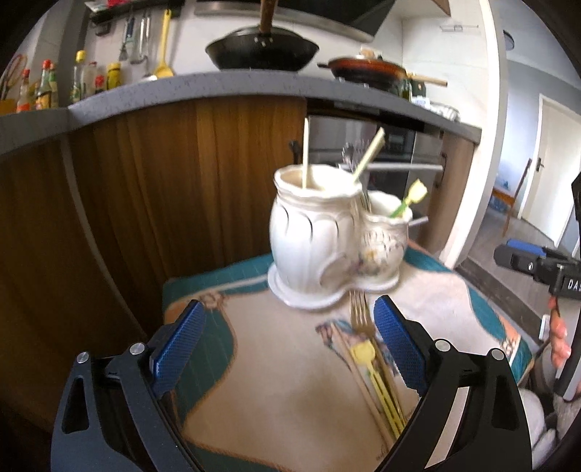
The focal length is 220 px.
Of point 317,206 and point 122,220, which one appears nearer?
point 317,206

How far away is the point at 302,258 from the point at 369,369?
0.14 meters

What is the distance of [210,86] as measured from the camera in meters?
0.27

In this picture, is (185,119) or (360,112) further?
(360,112)

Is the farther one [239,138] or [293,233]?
[239,138]

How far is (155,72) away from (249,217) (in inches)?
28.57

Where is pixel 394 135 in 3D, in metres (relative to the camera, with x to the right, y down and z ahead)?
(0.291, -0.291, 0.528)

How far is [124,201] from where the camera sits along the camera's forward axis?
321mm

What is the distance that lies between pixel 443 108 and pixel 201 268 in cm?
118.3

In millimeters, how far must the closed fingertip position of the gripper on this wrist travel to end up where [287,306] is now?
144

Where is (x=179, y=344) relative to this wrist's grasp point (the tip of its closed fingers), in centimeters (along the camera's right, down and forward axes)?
(-4.5, 0.7, -5.5)

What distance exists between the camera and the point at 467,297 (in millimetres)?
265

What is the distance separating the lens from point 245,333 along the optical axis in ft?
0.75

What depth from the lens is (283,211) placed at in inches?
8.00

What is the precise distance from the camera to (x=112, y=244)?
1.124ft

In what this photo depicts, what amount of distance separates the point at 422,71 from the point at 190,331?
5.126 feet

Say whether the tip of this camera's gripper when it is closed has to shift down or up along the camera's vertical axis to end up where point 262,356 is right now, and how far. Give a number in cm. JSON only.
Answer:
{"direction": "down", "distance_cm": 8.5}

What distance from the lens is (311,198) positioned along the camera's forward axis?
180 millimetres

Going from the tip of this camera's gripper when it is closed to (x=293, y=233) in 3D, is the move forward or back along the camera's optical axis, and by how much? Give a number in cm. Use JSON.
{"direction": "forward", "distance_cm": 7.0}

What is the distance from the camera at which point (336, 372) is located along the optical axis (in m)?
0.19

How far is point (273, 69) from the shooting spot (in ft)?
1.67

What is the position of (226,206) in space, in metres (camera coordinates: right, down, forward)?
(-0.128, -0.066, 0.427)

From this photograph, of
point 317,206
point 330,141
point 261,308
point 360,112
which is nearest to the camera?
point 317,206

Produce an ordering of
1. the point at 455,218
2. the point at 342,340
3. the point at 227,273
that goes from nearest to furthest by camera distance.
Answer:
1. the point at 342,340
2. the point at 227,273
3. the point at 455,218

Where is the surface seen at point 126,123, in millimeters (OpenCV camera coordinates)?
(-270, -191, 256)

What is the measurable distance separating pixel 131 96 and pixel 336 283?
0.40 metres

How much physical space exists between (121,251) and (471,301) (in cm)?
64.2
